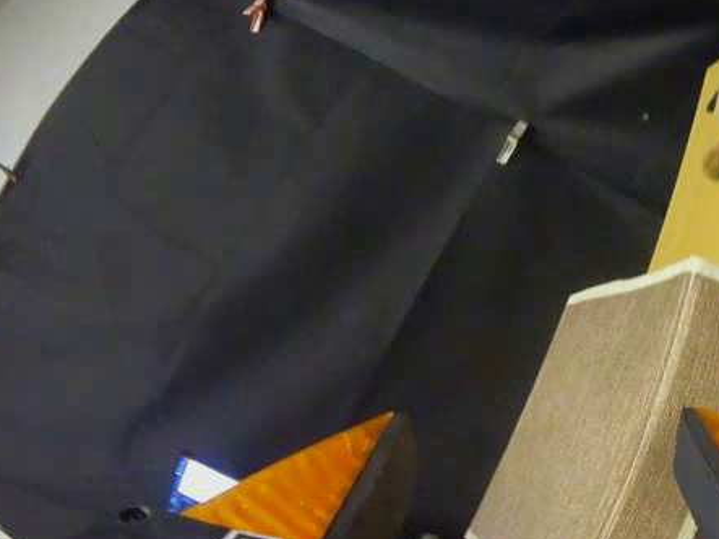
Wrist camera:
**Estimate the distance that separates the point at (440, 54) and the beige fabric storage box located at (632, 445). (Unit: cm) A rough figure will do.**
~119 cm.

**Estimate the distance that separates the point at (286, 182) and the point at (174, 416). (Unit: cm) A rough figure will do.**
~68 cm.

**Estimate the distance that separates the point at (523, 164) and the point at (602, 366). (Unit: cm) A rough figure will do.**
~92 cm.

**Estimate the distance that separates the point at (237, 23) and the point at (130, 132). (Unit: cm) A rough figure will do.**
~49 cm.

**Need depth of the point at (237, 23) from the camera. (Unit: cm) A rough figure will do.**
~146 cm.

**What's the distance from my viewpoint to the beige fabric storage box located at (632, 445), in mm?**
~277 mm.

